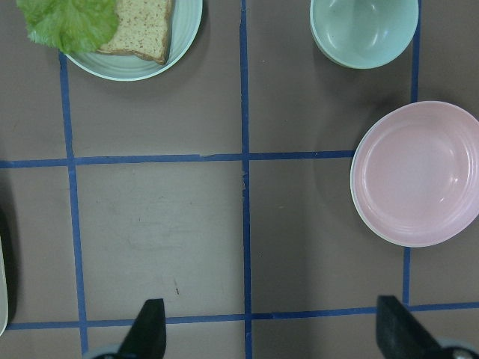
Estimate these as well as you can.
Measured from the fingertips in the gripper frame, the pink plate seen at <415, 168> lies 23.4 centimetres right, 3.6 centimetres up and 34.7 centimetres forward.
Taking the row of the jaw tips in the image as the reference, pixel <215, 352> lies below it.
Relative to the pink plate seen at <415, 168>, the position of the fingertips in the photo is lower.
